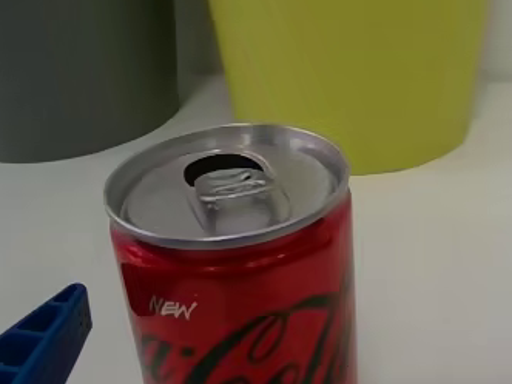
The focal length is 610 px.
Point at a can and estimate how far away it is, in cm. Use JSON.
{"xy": [238, 350], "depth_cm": 11.6}
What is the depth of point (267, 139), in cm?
15.2
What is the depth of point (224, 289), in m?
0.111
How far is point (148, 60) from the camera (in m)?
0.407
